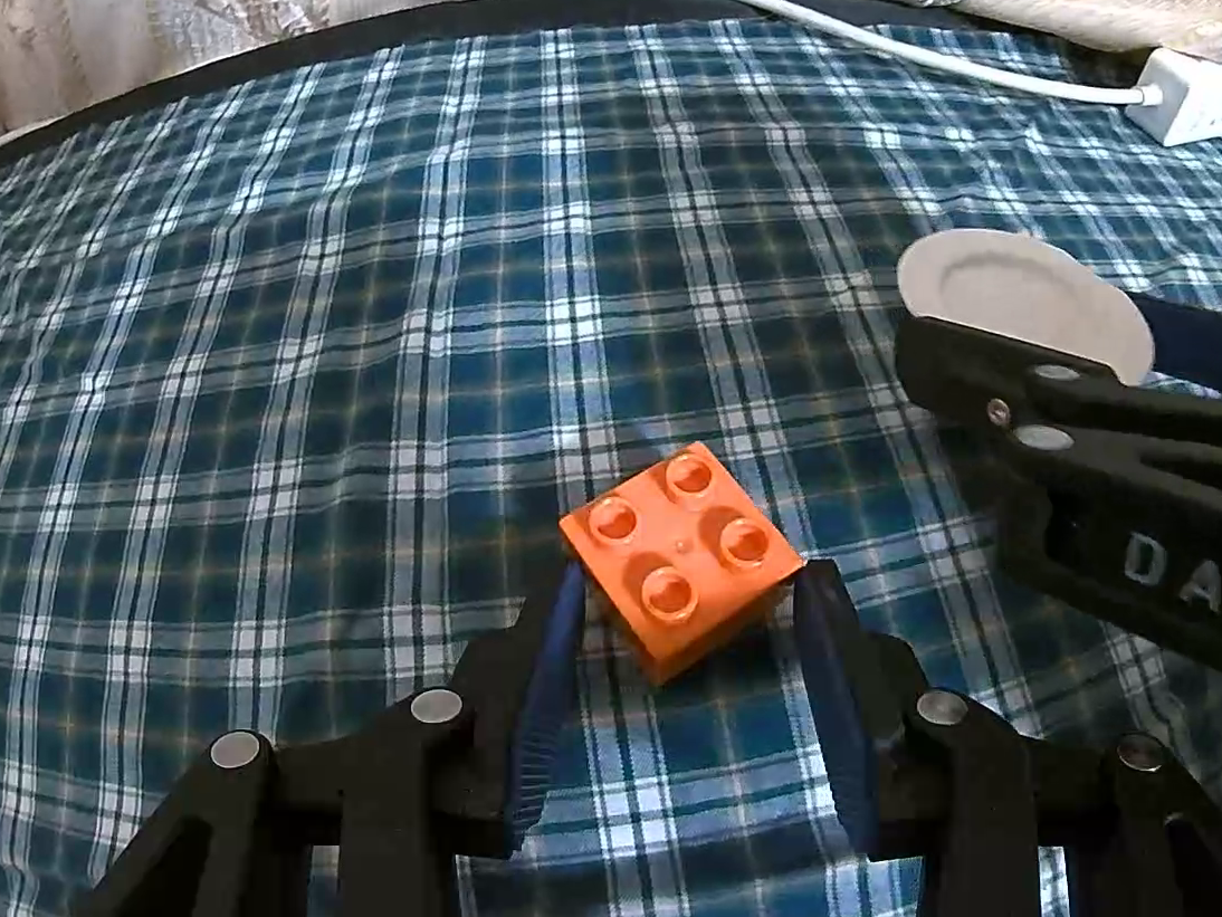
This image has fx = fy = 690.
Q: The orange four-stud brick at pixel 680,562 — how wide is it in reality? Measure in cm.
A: Best guess: 3.1 centimetres.
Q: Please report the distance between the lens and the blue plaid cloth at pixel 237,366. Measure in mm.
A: Somewhere near 158 millimetres.
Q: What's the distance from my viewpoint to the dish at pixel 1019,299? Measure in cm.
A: Approximately 15.0 centimetres.
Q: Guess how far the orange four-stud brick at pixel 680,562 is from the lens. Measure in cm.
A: 11.3 centimetres, roughly.
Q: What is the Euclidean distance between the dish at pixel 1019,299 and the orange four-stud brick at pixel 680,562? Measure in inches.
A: That's roughly 4.0 inches.
